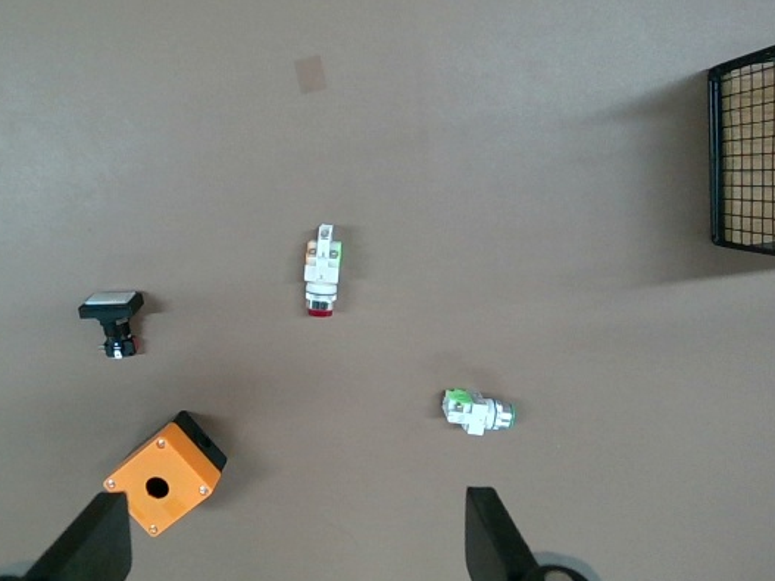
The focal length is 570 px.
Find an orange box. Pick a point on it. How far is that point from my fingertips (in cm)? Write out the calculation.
Where the fingertips would meet: pixel (301, 502), depth ~ 16.4 cm
Orange box: pixel (171, 475), depth ~ 51.8 cm
Ahead = object depth - fingertip depth = 51.8 - 16.4 = 35.4 cm
Right of the fingertips ~ -14.1 cm
Down from the fingertips ~ 11.0 cm
Straight-line distance = sqrt(ahead**2 + right**2 + down**2) = sqrt(35.4**2 + (-14.1)**2 + 11.0**2) = 39.7 cm
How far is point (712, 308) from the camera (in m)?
0.525
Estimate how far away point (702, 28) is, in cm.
48.1
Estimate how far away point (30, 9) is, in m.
0.506
